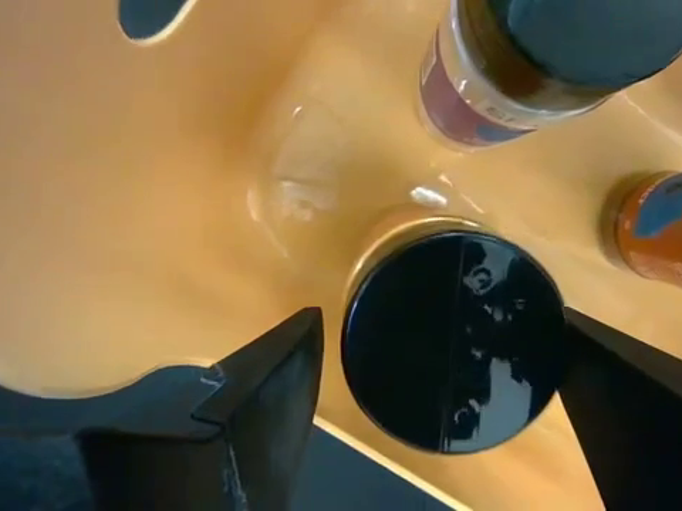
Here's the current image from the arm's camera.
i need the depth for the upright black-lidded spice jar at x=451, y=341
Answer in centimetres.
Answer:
10 centimeters
